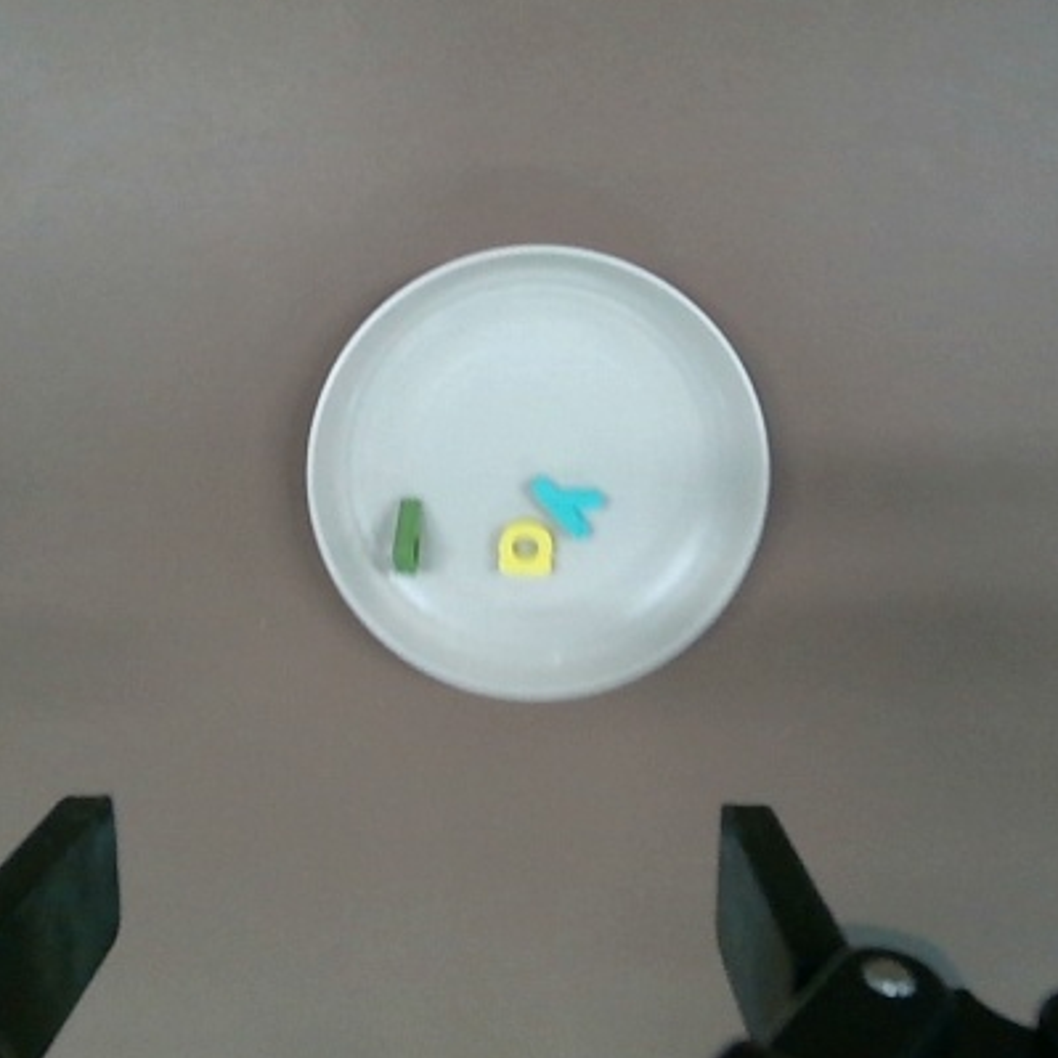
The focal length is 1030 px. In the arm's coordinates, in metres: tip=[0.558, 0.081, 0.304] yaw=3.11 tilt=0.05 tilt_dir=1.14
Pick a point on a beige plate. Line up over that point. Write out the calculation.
Beige plate: at (515, 356)
Where the gripper would land: (475, 480)
Error right in the picture ≈ 0.018 m
Error up in the picture ≈ 0.055 m
Picture right, in the arm's axes = (cos(yaw), sin(yaw)) = (cos(3.11), sin(3.11)) = (-1.000, 0.032)
Picture up, in the arm's axes = (-sin(yaw), cos(yaw)) = (-0.032, -1.000)
Move = error right × picture right + error up × picture up = 0.018 × (-1.000, 0.032) + 0.055 × (-0.032, -1.000) = (-0.020, -0.054) m
Goal = tip + move = (0.558, 0.081) + (-0.020, -0.054) = (0.538, 0.027) m
Length of the move = √((-0.020)² + (-0.054)²) = 0.058 m
Already lined up (within 0.02 m)? 0.058 ≥ 0.02, so no
